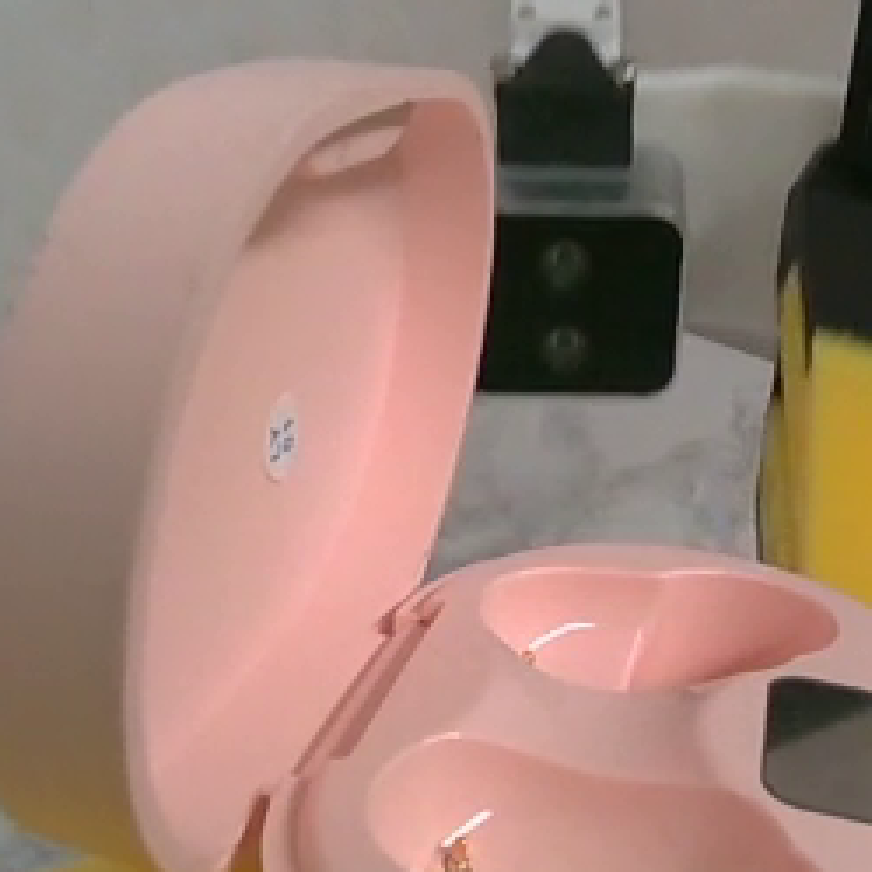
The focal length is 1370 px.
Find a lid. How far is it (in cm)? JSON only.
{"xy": [232, 376], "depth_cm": 7.7}
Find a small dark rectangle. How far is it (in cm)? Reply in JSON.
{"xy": [831, 733], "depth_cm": 8.2}
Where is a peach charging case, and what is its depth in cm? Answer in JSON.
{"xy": [621, 838], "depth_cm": 7.5}
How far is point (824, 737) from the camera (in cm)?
8.2
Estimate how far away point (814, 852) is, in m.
0.070
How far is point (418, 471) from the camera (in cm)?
10.3
